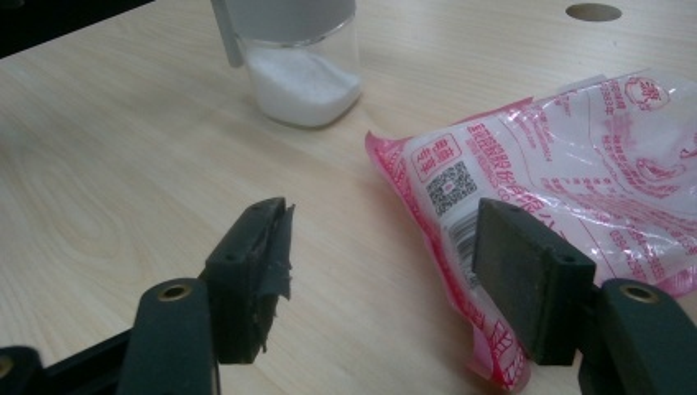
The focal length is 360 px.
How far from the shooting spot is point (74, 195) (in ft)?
0.811

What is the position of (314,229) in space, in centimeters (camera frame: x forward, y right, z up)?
(20.5, -1.9, -1.9)

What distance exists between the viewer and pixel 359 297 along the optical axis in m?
0.174

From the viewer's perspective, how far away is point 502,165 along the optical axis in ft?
0.489

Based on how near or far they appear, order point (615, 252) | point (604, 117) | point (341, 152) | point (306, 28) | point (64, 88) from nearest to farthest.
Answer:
1. point (615, 252)
2. point (604, 117)
3. point (306, 28)
4. point (341, 152)
5. point (64, 88)

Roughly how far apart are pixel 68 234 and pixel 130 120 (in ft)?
0.410

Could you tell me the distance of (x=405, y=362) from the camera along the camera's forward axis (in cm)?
15.1

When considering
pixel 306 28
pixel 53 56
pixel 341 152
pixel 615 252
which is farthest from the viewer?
pixel 53 56

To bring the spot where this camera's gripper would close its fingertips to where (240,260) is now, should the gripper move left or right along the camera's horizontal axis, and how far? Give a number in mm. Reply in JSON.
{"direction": "left", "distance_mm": 29}

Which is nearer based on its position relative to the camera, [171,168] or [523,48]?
[171,168]

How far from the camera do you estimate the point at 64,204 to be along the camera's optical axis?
0.241 meters

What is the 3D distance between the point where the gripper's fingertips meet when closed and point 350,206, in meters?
0.102

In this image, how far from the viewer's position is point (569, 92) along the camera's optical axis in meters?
0.173

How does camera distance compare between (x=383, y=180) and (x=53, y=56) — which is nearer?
(x=383, y=180)

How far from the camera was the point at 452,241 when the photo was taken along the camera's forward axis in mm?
145

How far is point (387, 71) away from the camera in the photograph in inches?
12.60

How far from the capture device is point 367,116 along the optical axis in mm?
276

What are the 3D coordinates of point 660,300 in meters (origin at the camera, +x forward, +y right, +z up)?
(0.061, 0.054, -0.018)

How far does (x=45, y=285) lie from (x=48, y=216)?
0.200 ft

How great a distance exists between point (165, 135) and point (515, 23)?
13.84 inches

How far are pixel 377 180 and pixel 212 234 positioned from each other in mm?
105

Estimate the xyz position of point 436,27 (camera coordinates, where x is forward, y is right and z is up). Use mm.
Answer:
(374, 93, 179)

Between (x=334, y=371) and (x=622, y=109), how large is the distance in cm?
18.1

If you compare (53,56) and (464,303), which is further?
(53,56)

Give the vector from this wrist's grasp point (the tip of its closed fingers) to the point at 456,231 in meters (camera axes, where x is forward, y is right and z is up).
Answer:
(0.033, 0.035, -0.007)

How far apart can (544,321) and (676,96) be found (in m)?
0.176

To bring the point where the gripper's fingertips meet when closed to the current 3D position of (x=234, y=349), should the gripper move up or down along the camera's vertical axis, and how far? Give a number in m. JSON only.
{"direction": "down", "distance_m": 0.024}
